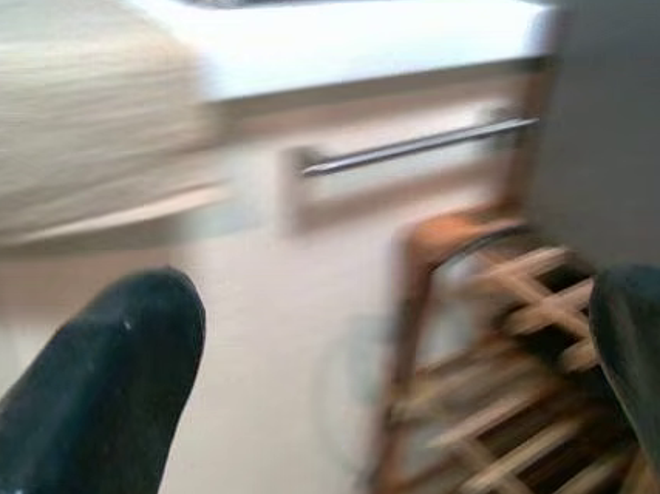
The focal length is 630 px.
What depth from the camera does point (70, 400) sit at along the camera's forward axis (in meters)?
0.06

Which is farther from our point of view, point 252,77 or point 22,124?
point 252,77

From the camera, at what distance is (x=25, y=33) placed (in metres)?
0.27

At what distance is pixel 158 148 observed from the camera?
300 millimetres

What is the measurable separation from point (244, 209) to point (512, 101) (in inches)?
8.56

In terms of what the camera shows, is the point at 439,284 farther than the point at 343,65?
Yes

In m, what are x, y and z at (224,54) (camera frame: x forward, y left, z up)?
(0.320, 0.053, 0.099)

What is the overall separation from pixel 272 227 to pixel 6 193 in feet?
0.58

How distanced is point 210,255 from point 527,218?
0.24m

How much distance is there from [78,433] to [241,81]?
29.4cm

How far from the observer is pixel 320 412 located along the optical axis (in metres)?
0.56

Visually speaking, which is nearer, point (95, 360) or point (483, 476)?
point (95, 360)

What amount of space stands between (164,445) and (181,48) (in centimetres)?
24.8

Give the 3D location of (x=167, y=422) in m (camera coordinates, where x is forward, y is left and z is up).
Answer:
(0.088, 0.022, -0.024)

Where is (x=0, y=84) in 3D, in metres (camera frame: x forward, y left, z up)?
(0.255, 0.133, 0.066)

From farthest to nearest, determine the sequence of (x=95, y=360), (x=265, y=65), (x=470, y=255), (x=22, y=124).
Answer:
1. (x=470, y=255)
2. (x=265, y=65)
3. (x=22, y=124)
4. (x=95, y=360)

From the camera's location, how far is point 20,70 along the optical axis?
0.849 ft

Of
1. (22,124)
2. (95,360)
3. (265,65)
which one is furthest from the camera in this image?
(265,65)

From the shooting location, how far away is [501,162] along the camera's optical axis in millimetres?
476

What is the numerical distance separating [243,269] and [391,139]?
132 mm

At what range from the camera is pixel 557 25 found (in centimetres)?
40.5

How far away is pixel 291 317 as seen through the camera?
46.9 cm

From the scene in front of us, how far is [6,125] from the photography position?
259 mm
